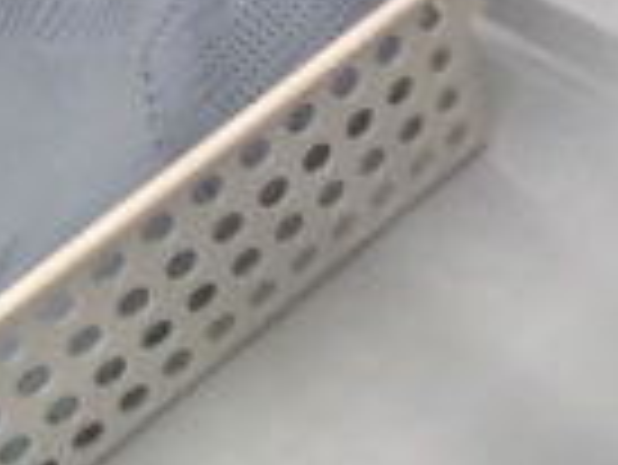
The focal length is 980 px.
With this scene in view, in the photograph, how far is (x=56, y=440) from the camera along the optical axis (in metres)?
0.242

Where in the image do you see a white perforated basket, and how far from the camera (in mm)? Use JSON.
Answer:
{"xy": [327, 128], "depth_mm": 238}

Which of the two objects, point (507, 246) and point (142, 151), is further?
point (507, 246)

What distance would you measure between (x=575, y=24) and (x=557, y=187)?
6.5 centimetres

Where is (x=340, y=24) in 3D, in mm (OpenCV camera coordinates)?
(8, -52, 241)

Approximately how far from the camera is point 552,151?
0.278 meters

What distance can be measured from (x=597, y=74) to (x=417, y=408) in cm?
11.6

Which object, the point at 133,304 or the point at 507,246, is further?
the point at 507,246

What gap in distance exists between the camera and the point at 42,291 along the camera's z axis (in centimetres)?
20.6

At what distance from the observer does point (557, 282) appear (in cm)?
25.3

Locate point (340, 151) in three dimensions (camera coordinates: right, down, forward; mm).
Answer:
(8, -21, 246)

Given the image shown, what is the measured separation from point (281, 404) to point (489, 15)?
146 millimetres

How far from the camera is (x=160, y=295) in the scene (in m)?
0.236

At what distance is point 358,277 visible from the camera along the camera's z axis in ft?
0.896

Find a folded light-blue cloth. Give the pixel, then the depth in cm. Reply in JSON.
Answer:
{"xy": [101, 51], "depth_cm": 26.4}

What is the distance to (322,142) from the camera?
0.239 meters

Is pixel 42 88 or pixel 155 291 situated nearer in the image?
pixel 155 291

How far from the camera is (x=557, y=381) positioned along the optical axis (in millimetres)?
238

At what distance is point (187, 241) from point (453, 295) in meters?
0.074
